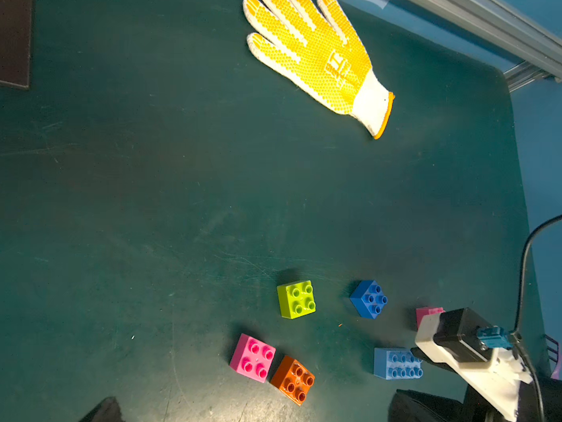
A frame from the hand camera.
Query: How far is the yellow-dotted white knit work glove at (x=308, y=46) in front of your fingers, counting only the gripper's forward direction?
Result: 12.2 in
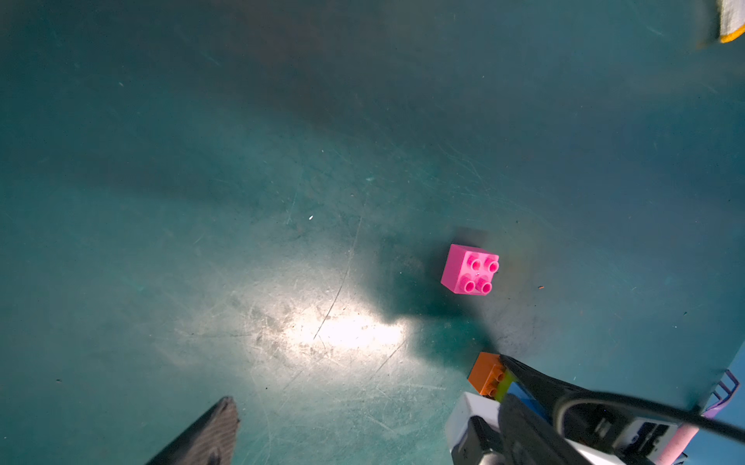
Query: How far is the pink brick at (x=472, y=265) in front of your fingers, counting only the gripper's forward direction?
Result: 4.0 in
